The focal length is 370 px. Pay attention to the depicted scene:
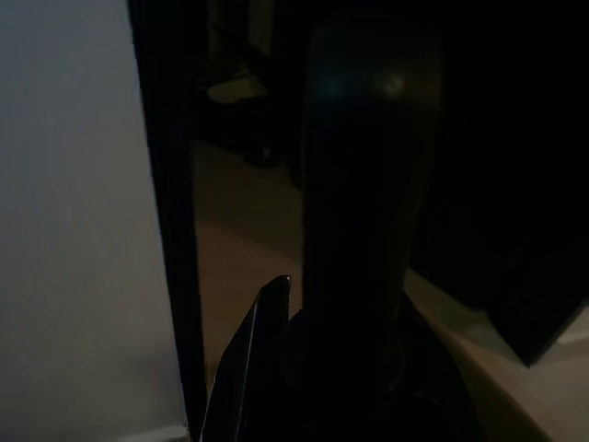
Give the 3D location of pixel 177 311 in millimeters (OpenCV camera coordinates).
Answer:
(-139, 113, 443)

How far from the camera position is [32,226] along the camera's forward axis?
1.095 ft

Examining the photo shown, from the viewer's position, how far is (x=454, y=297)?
91.2 cm

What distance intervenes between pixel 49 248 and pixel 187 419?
37.8cm

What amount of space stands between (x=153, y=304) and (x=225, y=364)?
39.6 centimetres

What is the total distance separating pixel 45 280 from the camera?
37.1 centimetres

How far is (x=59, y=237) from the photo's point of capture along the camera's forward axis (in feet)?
1.139

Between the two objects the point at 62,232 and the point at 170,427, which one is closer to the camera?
the point at 62,232

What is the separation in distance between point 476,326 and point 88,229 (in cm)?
85.1

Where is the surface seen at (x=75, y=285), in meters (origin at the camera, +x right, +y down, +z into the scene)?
(-0.228, 0.072, 0.386)

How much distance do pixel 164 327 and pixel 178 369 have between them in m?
0.093

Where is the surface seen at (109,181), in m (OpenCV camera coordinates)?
(-0.164, -0.030, 0.329)

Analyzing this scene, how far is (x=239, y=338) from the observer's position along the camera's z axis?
7.7cm

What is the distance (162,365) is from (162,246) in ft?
0.686

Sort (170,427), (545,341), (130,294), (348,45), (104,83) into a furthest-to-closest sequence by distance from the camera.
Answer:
(545,341) → (170,427) → (130,294) → (104,83) → (348,45)

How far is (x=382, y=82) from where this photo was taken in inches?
1.93

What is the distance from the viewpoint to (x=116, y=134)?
305 mm

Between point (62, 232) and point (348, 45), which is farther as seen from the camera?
point (62, 232)

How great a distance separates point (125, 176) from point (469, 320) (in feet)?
2.755

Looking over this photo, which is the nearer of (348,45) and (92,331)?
(348,45)

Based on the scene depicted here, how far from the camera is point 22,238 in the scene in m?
0.337

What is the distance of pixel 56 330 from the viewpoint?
41.2 centimetres

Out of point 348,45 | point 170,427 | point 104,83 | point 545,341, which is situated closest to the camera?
point 348,45
